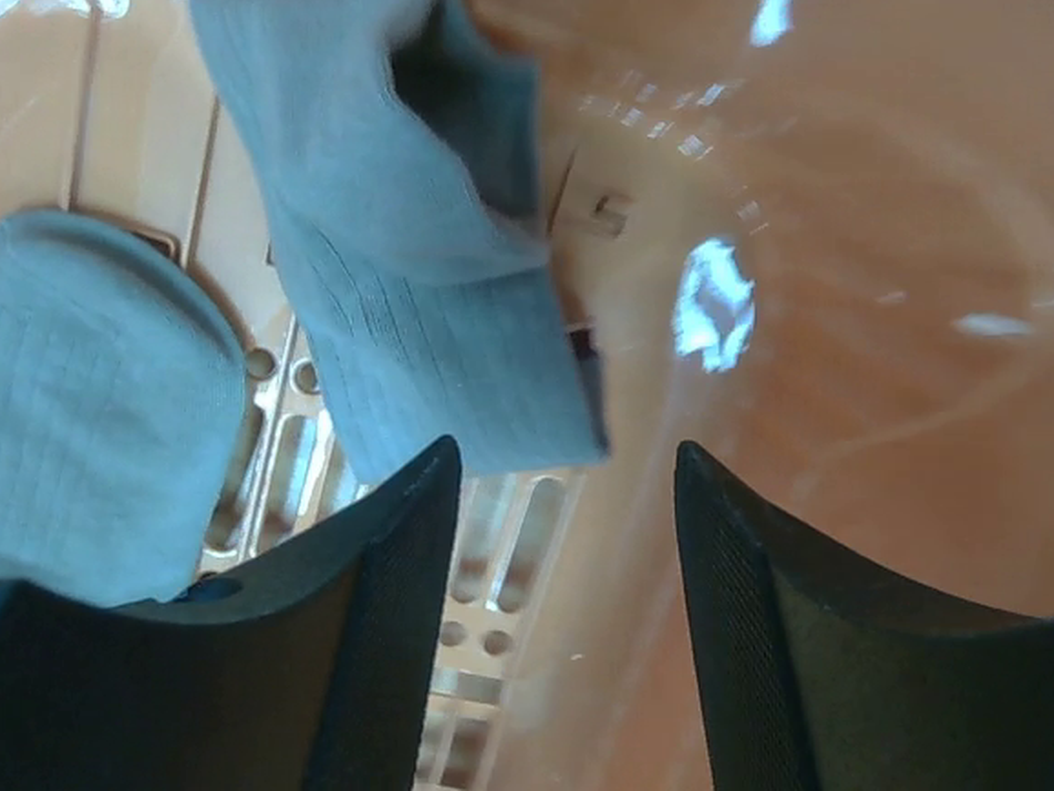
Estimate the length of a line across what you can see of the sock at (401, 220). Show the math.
Physical size ≈ 6.9 cm
Edges: (272, 245), (539, 195)
Apparent size = √((539 - 272)² + (245 - 195)²) = 272 px
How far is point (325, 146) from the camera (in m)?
0.137
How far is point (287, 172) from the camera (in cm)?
15.3
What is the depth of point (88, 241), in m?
0.190
